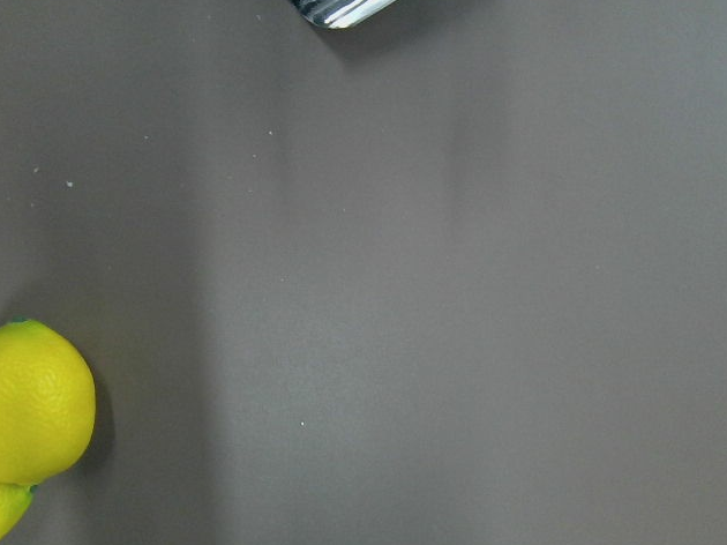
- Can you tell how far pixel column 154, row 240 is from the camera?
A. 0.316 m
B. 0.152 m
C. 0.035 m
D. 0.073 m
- A
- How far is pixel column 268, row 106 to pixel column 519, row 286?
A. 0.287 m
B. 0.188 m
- B
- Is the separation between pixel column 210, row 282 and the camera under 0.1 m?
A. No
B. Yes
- A
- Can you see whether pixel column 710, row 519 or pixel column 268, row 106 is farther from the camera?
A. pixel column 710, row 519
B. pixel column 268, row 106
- A
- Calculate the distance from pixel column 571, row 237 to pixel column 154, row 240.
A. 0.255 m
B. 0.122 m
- A
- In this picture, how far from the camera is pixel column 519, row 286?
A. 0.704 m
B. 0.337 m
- B
